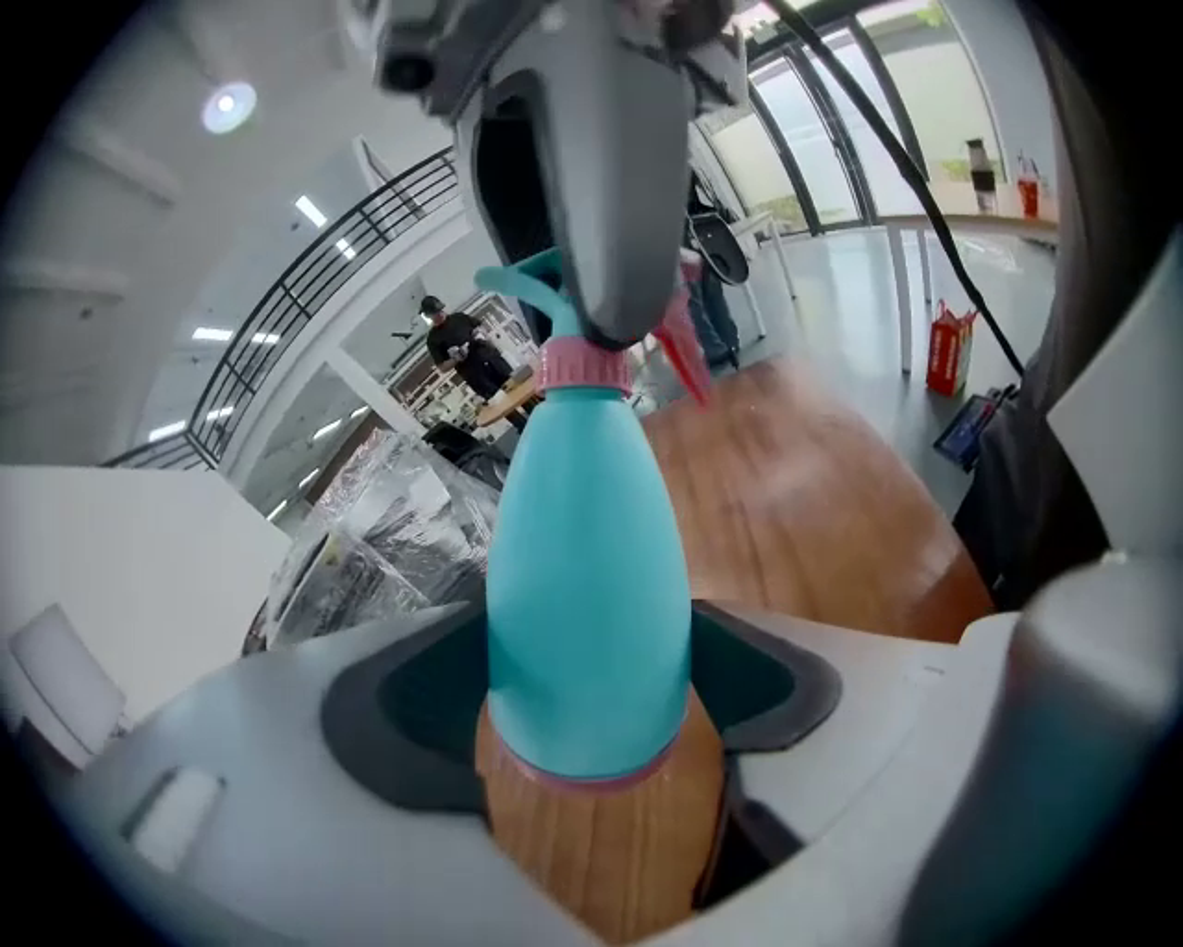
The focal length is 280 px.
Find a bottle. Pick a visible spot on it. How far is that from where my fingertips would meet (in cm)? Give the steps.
Where the fingertips would meet: at (609, 593), depth ≈ 11.0 cm
Bottle: at (588, 583), depth ≈ 6.3 cm
Ahead = object depth - fingertip depth = 6.3 - 11.0 = -4.7 cm
Right of the fingertips ≈ -0.8 cm
Down from the fingertips ≈ -2.5 cm
Distance = √(ahead² + right² + down²) = √((-4.7)² + (-0.8)² + (-2.5)²) = 5.4 cm
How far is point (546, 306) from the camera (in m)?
0.074
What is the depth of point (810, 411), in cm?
31.9
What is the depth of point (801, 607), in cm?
19.3
